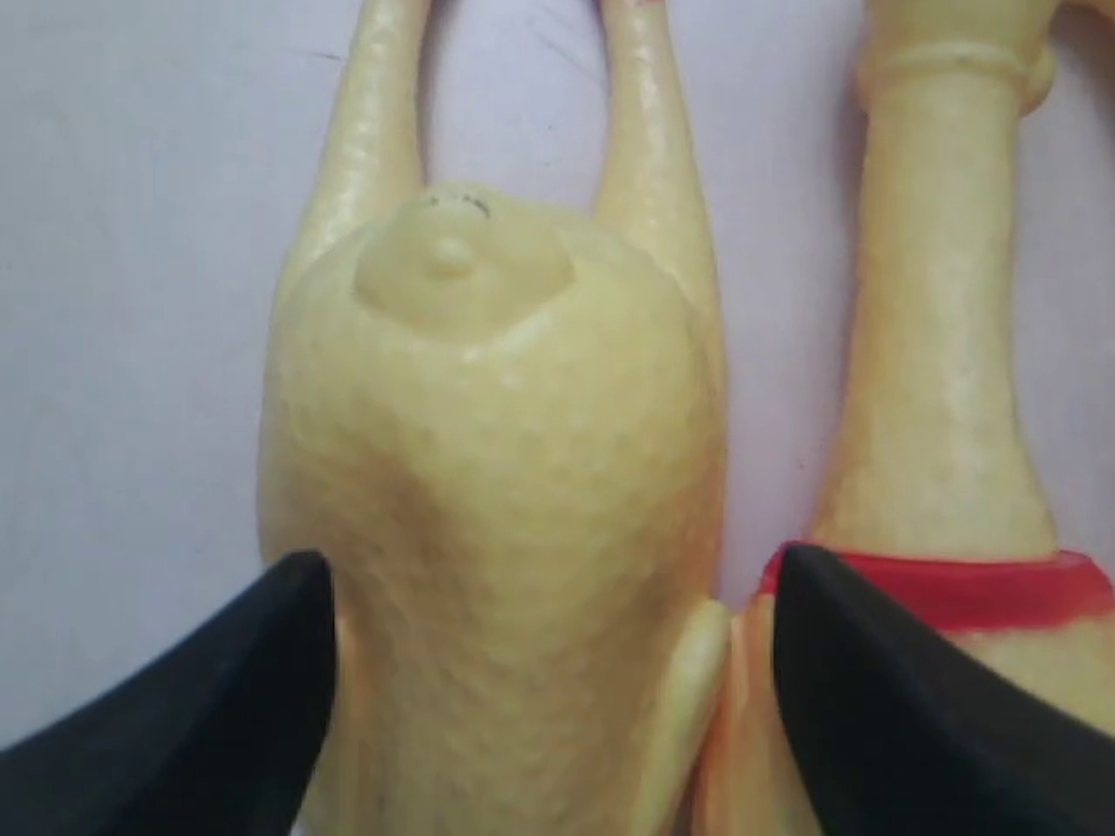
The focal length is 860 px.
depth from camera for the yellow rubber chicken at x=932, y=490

5.4 inches

